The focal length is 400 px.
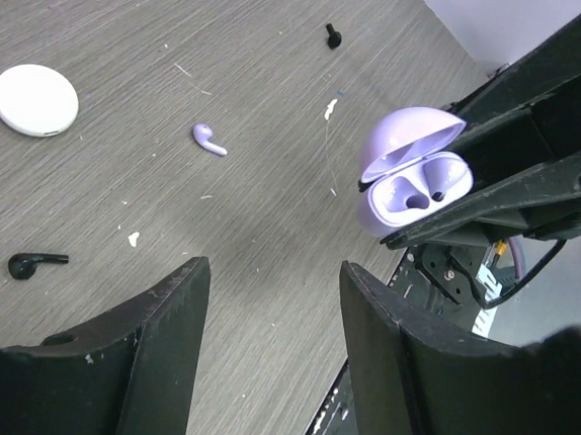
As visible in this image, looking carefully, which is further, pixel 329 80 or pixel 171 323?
pixel 329 80

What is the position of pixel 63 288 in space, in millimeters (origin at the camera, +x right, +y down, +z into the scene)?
(-144, 45, 245)

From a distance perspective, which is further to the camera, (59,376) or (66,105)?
(66,105)

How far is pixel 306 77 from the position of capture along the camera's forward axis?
0.403 meters

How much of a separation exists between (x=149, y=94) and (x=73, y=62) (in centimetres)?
5.8

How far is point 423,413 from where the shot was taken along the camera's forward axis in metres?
0.067

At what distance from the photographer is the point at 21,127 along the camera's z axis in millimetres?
248

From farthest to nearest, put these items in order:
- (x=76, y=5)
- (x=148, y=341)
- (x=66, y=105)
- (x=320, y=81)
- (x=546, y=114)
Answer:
(x=320, y=81) → (x=76, y=5) → (x=66, y=105) → (x=546, y=114) → (x=148, y=341)

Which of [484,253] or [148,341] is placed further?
[484,253]

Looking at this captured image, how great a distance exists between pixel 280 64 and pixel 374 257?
209 millimetres

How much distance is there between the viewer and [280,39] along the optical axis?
40.1 cm

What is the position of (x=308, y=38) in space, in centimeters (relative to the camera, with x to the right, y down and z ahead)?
(1.9, -18.9, 42.1)

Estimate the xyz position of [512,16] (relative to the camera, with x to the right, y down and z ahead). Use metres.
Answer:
(0.312, -0.283, 0.565)

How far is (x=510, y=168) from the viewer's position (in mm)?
200

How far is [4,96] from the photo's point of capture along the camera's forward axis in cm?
24.5

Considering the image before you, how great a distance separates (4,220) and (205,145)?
0.489 ft

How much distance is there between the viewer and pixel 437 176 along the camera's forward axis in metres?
0.156

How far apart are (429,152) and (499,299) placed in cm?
30.0

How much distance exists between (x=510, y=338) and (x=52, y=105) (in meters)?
0.485

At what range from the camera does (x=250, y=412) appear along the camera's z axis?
0.919 ft

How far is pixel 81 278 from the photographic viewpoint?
252 millimetres

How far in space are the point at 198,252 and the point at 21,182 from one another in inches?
4.94

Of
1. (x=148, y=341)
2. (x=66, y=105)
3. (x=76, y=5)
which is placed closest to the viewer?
(x=148, y=341)
